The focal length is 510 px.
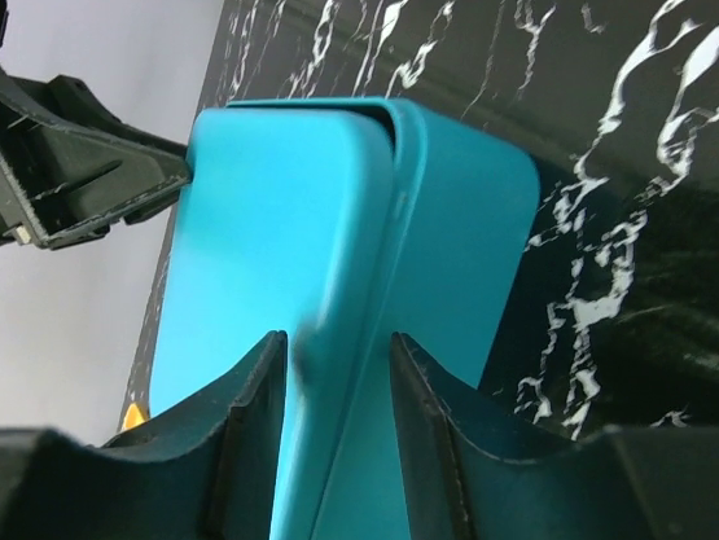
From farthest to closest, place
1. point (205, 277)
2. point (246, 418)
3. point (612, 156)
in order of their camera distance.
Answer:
point (205, 277), point (612, 156), point (246, 418)

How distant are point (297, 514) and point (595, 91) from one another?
156 mm

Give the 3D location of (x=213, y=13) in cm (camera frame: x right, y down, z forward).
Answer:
(-16.9, -29.6, 58.0)

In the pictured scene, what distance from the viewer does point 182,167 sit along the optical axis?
258 millimetres

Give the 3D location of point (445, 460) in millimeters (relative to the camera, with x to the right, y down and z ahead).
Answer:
(12, 27, 73)

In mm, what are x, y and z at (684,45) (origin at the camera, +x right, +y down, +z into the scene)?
(88, -61, 140)

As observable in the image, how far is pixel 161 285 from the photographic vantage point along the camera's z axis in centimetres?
58.3

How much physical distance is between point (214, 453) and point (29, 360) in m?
0.715

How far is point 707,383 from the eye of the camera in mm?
123

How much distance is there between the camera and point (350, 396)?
142mm

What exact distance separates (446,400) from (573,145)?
10.9 cm

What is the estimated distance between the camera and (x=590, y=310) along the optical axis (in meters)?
0.151

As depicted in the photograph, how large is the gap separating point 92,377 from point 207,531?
2.407ft

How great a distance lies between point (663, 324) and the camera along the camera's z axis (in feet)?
0.438

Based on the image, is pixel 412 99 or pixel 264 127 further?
pixel 412 99

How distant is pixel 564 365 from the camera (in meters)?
0.155

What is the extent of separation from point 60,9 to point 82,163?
372 mm

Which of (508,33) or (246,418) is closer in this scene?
(246,418)

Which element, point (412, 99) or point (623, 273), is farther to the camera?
point (412, 99)

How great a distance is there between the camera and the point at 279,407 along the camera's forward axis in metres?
0.126

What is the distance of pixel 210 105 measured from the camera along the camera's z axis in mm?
514

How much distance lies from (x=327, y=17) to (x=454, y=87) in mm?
150

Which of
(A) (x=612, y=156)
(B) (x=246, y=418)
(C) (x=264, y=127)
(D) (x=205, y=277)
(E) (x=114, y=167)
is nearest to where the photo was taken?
(B) (x=246, y=418)
